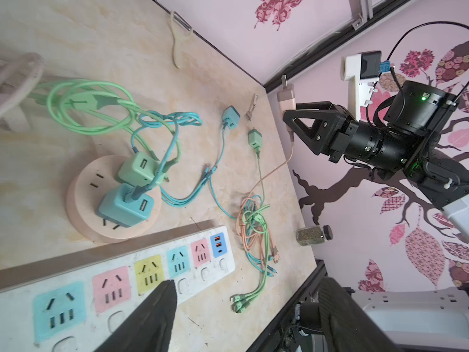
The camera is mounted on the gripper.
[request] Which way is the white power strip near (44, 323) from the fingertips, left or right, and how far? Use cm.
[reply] 16.8 centimetres left
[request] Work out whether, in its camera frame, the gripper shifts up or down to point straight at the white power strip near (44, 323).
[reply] down
